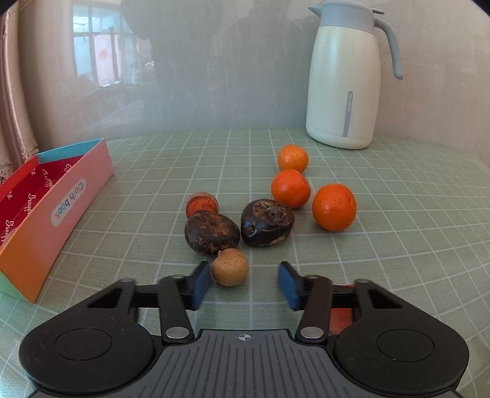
If a zoomed-in crop is centered on the orange fruit seen at column 334, row 208 and I want it on the small round tan fruit seen at column 230, row 265 instead, which way do I slide the crop, left or right? Answer: left
If you scanned the image starting at its left edge, which would you reach last, the small round tan fruit seen at column 230, row 265 or the orange fruit seen at column 334, row 208? Answer: the orange fruit
